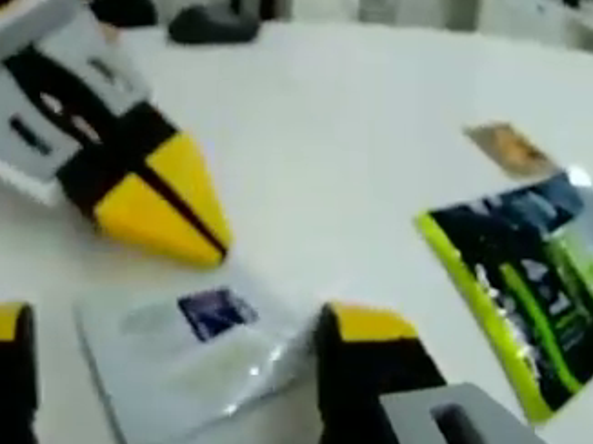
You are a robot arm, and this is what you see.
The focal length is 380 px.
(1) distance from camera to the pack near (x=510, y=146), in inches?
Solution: 10.2 inches.
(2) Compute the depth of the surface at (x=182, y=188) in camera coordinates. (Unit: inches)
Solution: 5.6 inches.
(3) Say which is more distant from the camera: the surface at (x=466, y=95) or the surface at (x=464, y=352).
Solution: The surface at (x=466, y=95).
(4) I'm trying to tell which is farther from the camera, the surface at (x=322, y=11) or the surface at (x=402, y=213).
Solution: The surface at (x=322, y=11).
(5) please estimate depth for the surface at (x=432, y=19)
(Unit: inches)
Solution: 111.1 inches.
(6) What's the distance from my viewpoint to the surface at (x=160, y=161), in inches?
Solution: 5.6 inches.
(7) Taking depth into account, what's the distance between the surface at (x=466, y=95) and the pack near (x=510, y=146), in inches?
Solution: 3.5 inches.
